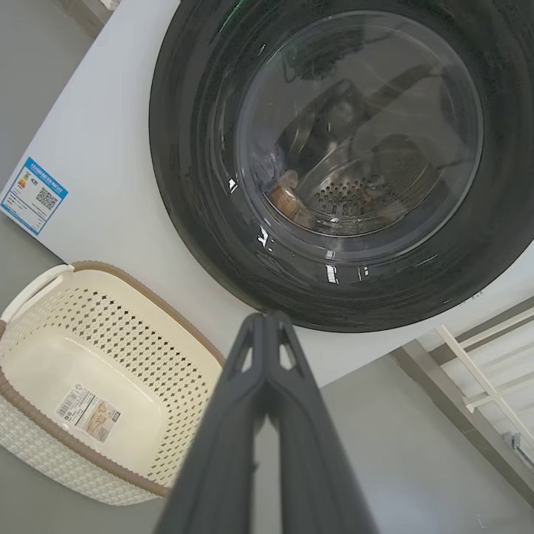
For the blue sticker, the width is 6.4 cm.
The blue sticker sits 48.2 cm from the camera.
The picture puts the basket at a depth of 49.6 cm.
